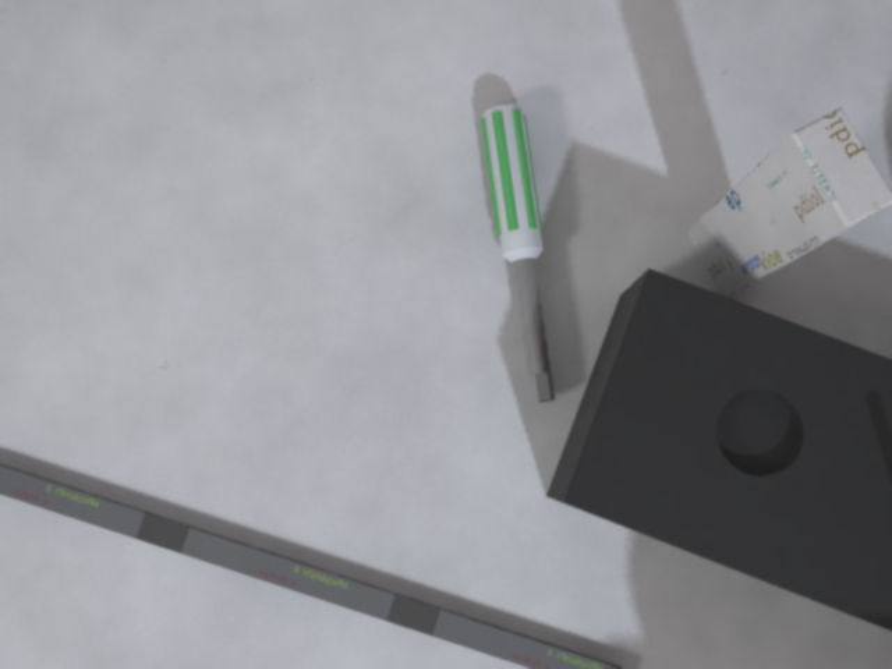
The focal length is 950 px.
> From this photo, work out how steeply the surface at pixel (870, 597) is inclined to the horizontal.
0°
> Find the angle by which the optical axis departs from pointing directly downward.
7°
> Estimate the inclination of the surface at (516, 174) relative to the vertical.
82°
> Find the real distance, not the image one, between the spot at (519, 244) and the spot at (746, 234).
7.8 cm
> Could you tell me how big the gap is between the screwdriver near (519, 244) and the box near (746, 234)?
5.4 cm
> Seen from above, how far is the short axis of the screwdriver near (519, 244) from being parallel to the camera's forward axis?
83°
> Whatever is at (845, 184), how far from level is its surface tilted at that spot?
0°
